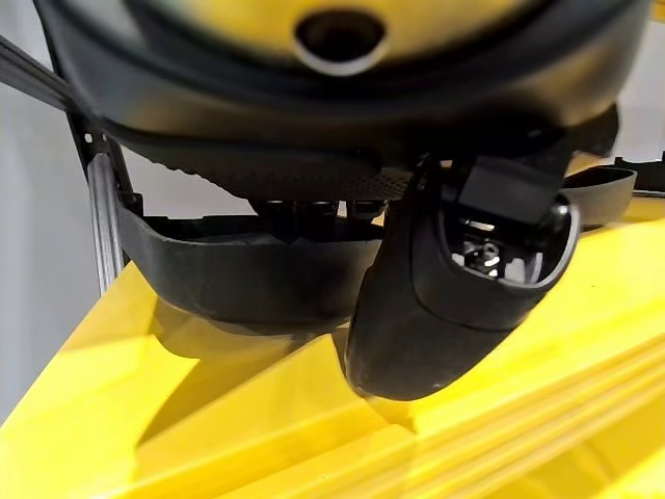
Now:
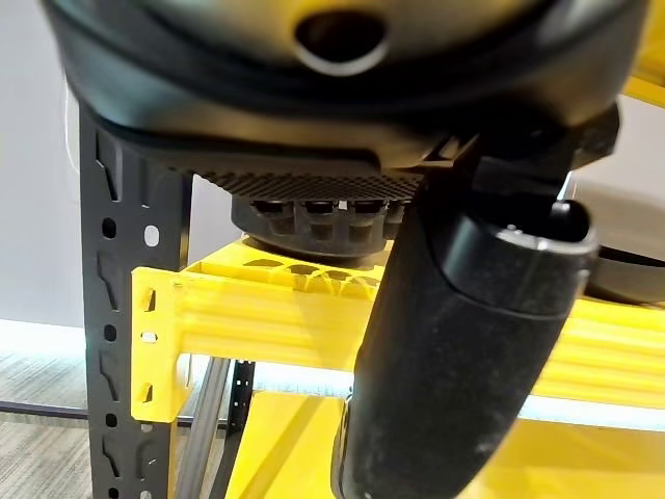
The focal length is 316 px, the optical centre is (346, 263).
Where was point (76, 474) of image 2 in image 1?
out of view
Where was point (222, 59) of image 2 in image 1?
on the gripper
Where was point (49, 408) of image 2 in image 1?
out of view
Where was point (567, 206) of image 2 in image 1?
on the gripper
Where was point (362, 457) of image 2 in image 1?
on the gripper
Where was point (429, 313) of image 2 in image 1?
on the gripper
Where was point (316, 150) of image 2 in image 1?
on the gripper
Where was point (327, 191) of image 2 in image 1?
on the gripper
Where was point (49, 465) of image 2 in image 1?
out of view
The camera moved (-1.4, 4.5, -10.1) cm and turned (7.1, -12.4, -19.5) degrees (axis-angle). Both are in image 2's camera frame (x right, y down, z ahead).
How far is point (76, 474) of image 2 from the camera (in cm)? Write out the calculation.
Match in image 1: out of view, so can't triangulate
Depth ~ 65.2 cm
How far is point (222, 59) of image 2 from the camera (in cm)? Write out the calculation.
Match in image 1: it moves with the camera, so can't triangulate
Depth ~ 4.0 cm
